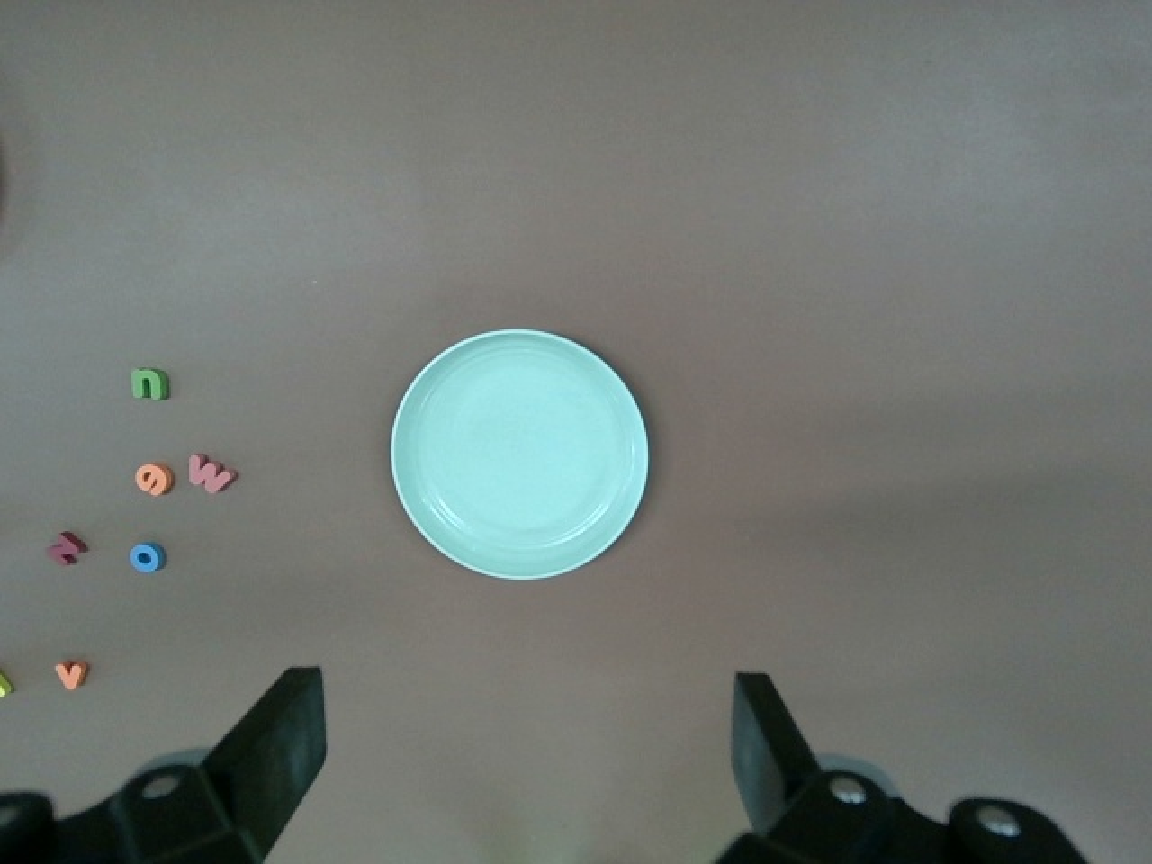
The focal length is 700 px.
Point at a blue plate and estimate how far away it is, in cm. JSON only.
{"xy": [517, 431], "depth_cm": 55.4}
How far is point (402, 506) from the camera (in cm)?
57.6
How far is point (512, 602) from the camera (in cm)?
59.0
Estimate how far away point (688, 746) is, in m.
0.61
